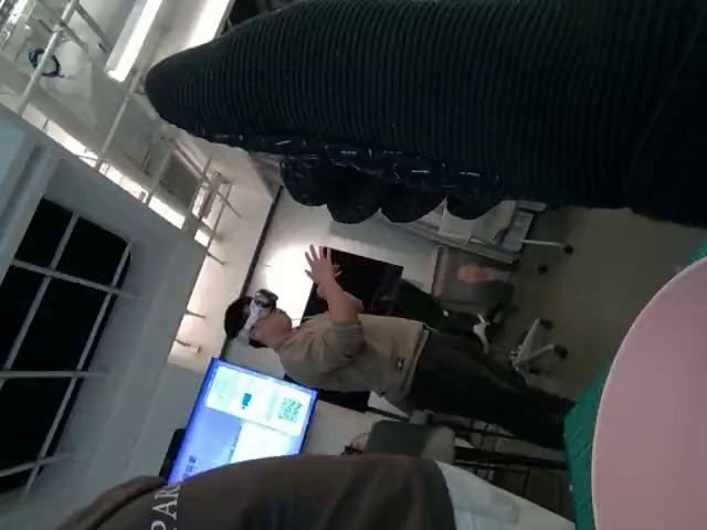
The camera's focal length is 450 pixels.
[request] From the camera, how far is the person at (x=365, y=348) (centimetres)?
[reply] The depth is 169.5 centimetres.
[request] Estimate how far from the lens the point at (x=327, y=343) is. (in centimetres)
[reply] Looks like 166.4 centimetres.
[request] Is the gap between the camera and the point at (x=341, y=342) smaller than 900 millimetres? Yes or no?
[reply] no
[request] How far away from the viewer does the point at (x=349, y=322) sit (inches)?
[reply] About 63.9 inches from the camera.
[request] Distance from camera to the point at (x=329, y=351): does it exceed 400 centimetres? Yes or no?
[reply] no
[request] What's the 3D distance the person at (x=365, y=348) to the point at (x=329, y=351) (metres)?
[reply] About 0.136 metres, straight-line.
